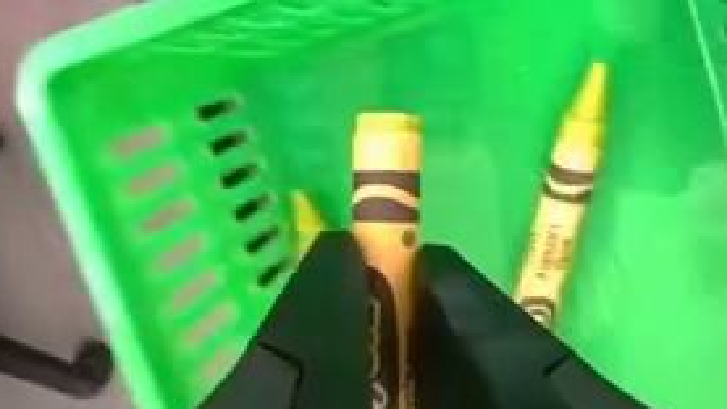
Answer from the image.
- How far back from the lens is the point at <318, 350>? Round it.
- From the viewpoint of this photo, the point at <318, 350> is 8 centimeters away.
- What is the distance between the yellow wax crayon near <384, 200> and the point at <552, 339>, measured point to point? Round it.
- The real-world distance between the yellow wax crayon near <384, 200> and the point at <552, 339> is approximately 3 centimeters.
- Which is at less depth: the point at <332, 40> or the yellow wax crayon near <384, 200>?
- In this photo, of the point at <332, 40> and the yellow wax crayon near <384, 200>, the one closer to the camera is the yellow wax crayon near <384, 200>.
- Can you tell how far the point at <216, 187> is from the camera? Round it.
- The point at <216, 187> lies at roughly 16 centimeters from the camera.
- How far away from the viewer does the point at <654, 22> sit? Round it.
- Measured from the camera, the point at <654, 22> is 15 centimeters away.
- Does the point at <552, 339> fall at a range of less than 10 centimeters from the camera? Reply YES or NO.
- YES
